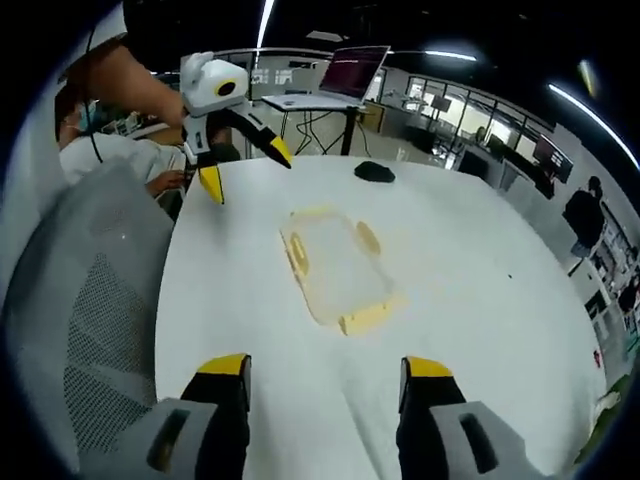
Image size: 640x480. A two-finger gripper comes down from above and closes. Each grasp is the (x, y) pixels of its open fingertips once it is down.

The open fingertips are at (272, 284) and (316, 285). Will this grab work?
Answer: No

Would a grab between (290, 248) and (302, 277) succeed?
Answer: No

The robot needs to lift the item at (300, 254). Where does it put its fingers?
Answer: [[283, 264], [310, 259]]

